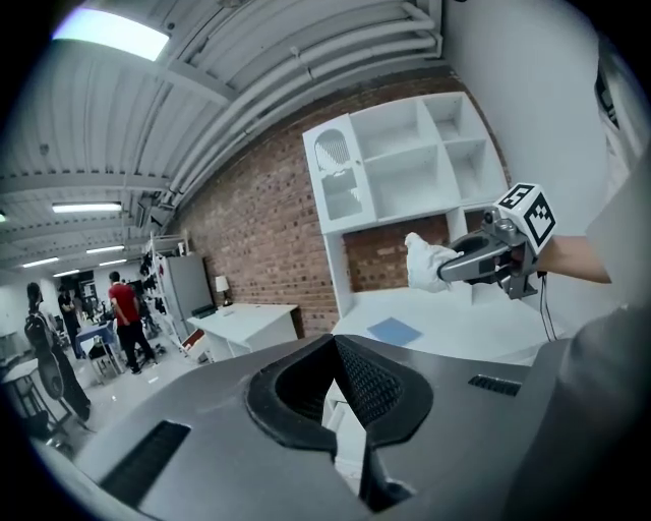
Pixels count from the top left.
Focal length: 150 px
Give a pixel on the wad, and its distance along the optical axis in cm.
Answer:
(426,264), 21.2 cm
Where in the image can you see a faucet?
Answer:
not in frame
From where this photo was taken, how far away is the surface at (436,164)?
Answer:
65.5 cm
